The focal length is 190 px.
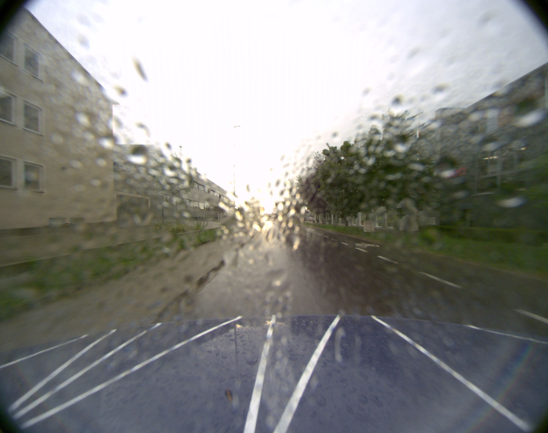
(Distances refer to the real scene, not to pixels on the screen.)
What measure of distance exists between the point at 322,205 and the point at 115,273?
23.5 meters

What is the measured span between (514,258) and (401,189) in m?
6.91

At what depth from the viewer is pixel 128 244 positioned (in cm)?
698

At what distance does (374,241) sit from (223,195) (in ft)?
195

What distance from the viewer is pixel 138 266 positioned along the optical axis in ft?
18.2

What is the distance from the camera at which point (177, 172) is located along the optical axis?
39.8ft

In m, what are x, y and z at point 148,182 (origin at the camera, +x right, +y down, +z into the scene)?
(-16.90, -4.86, 25.63)

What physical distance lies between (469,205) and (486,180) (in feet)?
5.66

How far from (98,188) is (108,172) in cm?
182

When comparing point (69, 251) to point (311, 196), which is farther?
point (311, 196)

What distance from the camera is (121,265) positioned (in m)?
5.45

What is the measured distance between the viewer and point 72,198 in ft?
43.5

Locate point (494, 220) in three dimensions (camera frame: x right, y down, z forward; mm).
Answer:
(12827, 92, 11230)

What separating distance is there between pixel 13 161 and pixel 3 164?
412 millimetres

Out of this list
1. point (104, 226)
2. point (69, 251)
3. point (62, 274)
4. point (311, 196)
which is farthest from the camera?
point (311, 196)

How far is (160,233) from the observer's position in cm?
1077

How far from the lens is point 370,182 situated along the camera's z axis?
35.1 ft

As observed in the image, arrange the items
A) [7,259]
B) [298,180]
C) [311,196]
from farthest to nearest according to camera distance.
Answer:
[298,180], [311,196], [7,259]

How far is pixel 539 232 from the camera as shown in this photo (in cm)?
933

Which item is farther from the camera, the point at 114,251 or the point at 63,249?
the point at 63,249

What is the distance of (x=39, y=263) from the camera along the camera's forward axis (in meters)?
4.30

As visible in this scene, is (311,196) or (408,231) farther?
(311,196)

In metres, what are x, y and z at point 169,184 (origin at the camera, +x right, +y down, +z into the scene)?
(-6.69, -2.15, 12.23)
